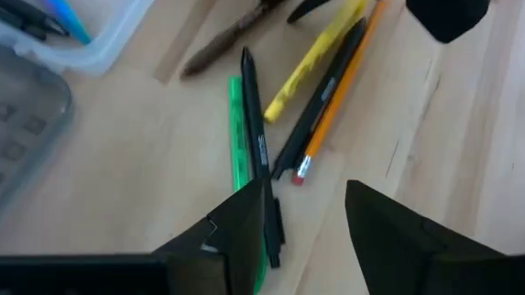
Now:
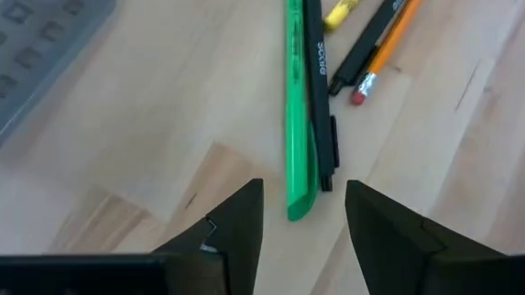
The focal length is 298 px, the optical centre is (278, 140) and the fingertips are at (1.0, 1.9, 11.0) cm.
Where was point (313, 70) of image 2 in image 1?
[257, 159]
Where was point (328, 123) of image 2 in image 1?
[272, 205]
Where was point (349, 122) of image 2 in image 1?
[292, 201]
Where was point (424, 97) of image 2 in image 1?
[357, 170]
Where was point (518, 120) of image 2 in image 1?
[438, 181]
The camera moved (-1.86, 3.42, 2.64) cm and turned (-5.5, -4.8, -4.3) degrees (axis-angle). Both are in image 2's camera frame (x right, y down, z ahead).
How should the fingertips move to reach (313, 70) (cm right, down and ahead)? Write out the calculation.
Same point in image 1: (257, 159)
Lens distortion: small
Without the rotation = (257, 159) rotated by (5.5, 4.8, 4.3) degrees = (282, 130)
Disparity in y = 130 − 70 = 60 px
Pixels from centre = 130 − 140 = -10 px
Depth = (focal length × move down − pixels from centre × move ahead) / disparity = (298 × 3.42 − (-10) × 2.64) / 60 = (1019.16 − (-26.4)) / 60 = 1045.56 / 60 = 17.4 cm
Right of the camera = (x − centre x) × depth / focal length = (313 − 278) × 17.4 / 298 = 2.0 cm
Down from the camera = (y − centre y) × depth / focal length = (70 − 140) × 17.4 / 298 = -4.1 cm
Offset = (right, down, depth) − fingertips = (2.0, -4.1, 17.4) − (1.0, 1.9, 11.0) = (1.0, -6.0, 6.4) cm
Between the fingers? no
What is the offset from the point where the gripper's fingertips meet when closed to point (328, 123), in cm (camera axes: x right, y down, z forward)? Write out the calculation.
Same point in image 1: (272, 205)
Lens distortion: small
Without the rotation = (272, 205) rotated by (5.5, 4.8, 4.3) degrees = (293, 176)
Disparity in y = 176 − 123 = 53 px
Pixels from centre = 176 − 140 = 36 px
Depth = (focal length × move down − pixels from centre × move ahead) / disparity = (298 × 3.42 − 36 × 2.64) / 53 = (1019.16 − 95.04) / 53 = 924.12 / 53 = 17.4 cm
Right of the camera = (x − centre x) × depth / focal length = (328 − 278) × 17.4 / 298 = 2.9 cm
Down from the camera = (y − centre y) × depth / focal length = (123 − 140) × 17.4 / 298 = -1.0 cm
Offset = (right, down, depth) − fingertips = (2.9, -1.0, 17.4) − (1.0, 1.9, 11.0) = (1.9, -2.9, 6.4) cm
Between the fingers? no
